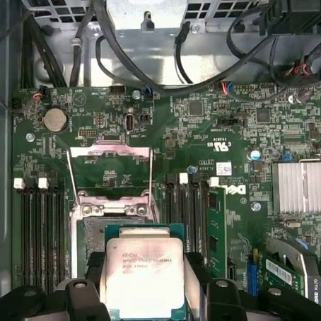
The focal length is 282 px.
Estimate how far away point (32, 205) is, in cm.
24.2
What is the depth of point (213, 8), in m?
0.238
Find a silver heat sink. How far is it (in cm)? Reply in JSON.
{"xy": [301, 187], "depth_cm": 22.6}
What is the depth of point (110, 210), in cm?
23.5
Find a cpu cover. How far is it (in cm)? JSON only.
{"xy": [109, 153], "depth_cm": 24.5}
